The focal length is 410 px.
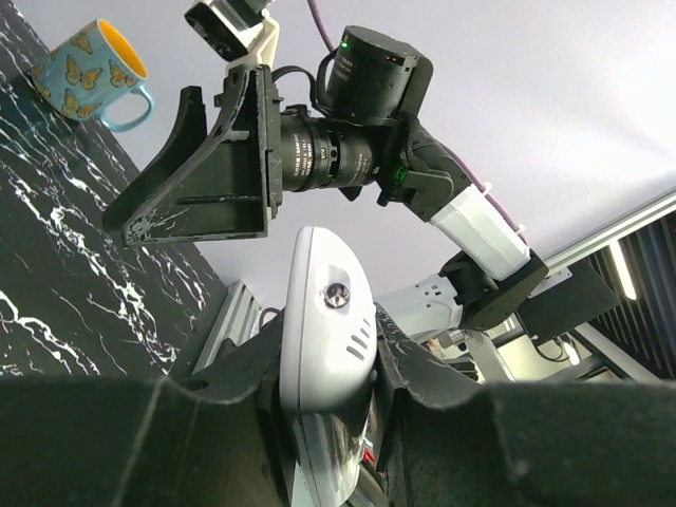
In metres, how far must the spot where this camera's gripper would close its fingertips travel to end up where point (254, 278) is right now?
0.711

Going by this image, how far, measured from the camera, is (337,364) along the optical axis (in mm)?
81

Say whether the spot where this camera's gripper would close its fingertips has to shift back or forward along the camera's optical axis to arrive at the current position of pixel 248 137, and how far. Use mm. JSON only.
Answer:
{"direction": "forward", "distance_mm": 97}

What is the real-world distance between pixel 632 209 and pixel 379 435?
954 mm

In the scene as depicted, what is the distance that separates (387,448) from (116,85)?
24.03 inches

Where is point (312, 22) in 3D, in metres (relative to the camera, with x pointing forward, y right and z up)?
(0.678, -0.045, 0.390)

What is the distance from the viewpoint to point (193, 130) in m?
0.305

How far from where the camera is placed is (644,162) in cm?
79.6

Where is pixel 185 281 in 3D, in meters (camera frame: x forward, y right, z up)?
(0.623, -0.234, -0.037)

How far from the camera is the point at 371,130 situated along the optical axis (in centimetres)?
33.4

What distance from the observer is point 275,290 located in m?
0.853

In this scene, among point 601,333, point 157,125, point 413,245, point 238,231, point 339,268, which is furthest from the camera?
point 601,333

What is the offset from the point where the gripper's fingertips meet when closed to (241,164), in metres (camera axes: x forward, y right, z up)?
(0.100, -0.058, 0.076)

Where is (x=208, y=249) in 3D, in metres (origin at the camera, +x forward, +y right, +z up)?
(0.791, -0.252, 0.015)

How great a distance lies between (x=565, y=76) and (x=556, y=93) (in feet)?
0.101

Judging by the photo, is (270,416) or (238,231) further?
(238,231)

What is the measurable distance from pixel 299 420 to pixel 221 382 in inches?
0.72

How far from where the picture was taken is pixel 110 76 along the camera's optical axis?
0.527 metres

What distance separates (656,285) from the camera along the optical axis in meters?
3.177

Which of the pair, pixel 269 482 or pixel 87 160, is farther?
pixel 87 160

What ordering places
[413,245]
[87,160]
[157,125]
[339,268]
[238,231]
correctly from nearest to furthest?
1. [339,268]
2. [238,231]
3. [87,160]
4. [157,125]
5. [413,245]

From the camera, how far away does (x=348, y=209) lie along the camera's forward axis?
79.4 cm

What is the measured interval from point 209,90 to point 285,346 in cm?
72.6

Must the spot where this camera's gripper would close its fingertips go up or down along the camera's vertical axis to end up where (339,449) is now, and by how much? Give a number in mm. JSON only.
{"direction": "down", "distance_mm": 24}

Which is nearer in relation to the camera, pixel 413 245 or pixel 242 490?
pixel 242 490

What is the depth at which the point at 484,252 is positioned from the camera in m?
0.470

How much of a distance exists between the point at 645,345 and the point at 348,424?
4.345 m
